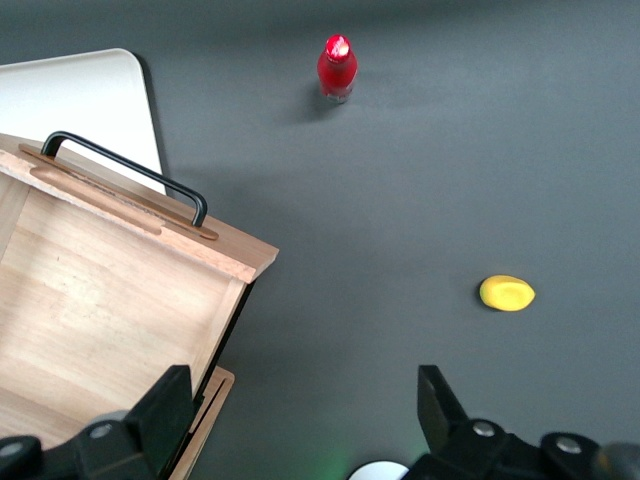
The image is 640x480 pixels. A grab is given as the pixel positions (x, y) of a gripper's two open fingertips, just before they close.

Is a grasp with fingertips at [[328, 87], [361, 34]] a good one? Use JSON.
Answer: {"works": true}

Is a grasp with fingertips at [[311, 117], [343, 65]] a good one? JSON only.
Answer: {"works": false, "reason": "finger_hits_object"}

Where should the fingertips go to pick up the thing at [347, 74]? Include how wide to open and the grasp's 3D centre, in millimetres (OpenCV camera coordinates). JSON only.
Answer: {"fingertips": [[316, 57], [357, 47]], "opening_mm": 50, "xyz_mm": [15, -220, 449]}

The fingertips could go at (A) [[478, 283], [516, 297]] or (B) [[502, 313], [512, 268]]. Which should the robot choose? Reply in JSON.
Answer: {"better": "B", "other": "finger_hits_object"}

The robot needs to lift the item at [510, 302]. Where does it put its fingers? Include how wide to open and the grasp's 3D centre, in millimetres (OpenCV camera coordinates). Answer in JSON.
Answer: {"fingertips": [[502, 311], [505, 270]], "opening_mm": 71, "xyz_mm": [294, 83, 628]}

